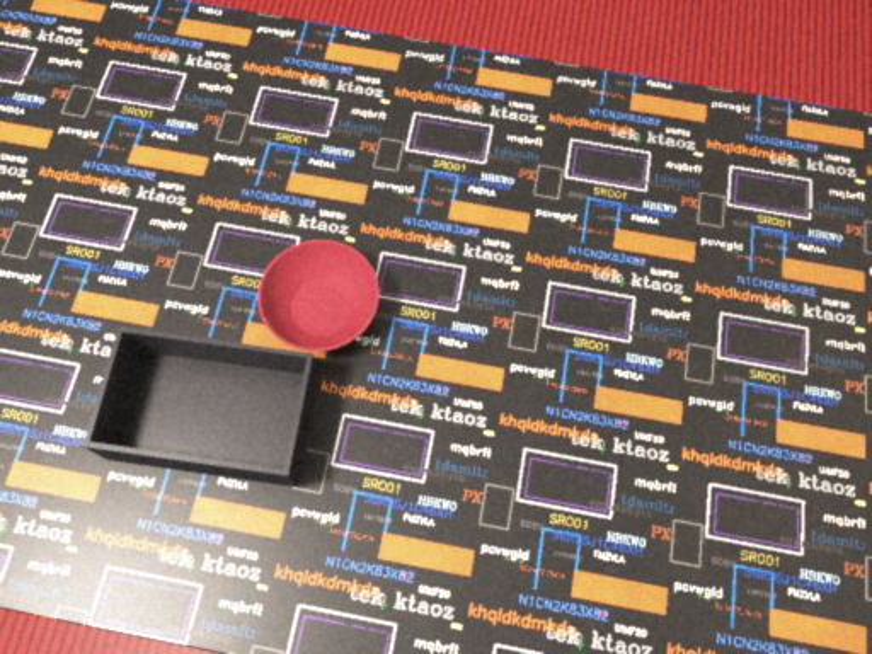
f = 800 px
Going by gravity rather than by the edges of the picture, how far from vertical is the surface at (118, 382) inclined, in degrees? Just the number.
0
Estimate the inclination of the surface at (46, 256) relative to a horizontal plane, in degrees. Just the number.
0
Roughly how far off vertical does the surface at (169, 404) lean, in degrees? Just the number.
90
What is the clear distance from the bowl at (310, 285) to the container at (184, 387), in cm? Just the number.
1.0
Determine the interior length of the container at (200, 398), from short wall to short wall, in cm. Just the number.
19.6
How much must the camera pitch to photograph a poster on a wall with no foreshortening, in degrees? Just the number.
69
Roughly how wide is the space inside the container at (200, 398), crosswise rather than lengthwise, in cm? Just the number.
11.8
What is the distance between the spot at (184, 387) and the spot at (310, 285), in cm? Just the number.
18.1
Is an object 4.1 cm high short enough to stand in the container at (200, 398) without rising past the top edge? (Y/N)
Y
